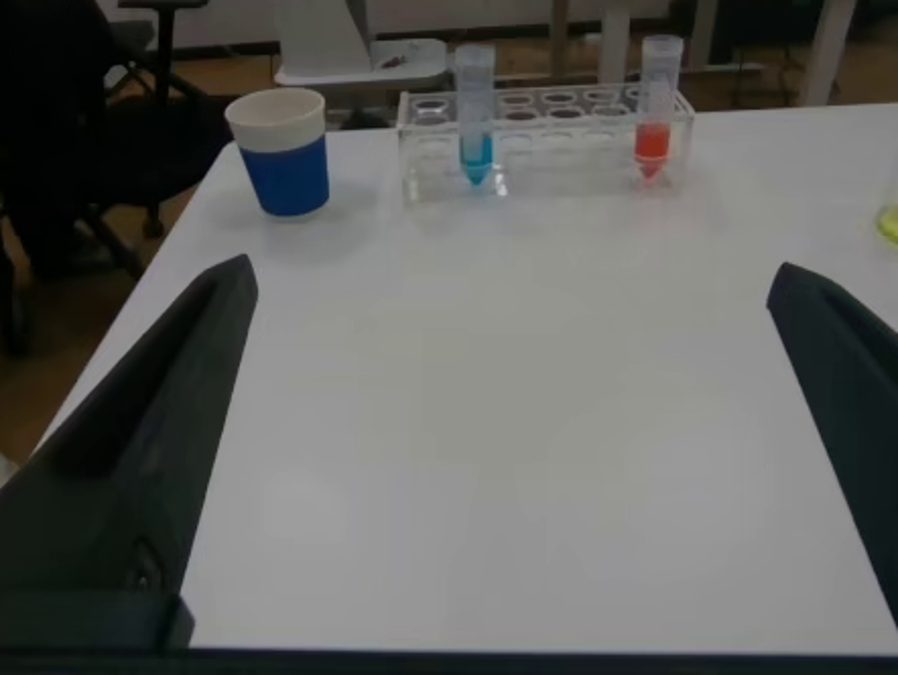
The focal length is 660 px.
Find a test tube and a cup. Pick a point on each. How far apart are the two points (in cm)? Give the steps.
Test tube: pixel (474, 55), depth: about 50.8 cm
Cup: pixel (279, 175), depth: about 52.2 cm
Difference across the image: about 17.9 cm
Depth difference = 52.2 - 50.8 = 1.4 cm
Total distance = sqrt(difference across the image^2 + depth difference^2) = sqrt(17.9^2 + 1.4^2) = 18.0 cm
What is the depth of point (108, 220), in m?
2.066
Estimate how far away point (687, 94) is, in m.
2.623
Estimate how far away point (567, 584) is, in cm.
29.3
